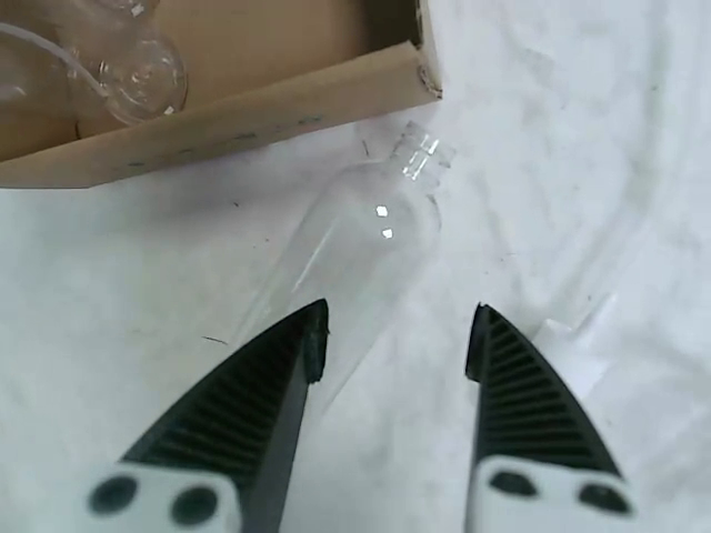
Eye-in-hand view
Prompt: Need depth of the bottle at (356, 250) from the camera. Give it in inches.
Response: approximately 7.4 in

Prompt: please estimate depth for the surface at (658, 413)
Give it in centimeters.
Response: approximately 17.1 cm

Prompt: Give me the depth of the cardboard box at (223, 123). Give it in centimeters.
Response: approximately 14.4 cm

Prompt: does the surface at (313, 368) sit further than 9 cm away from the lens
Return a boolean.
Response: true

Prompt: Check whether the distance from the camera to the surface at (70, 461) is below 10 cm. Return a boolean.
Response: false

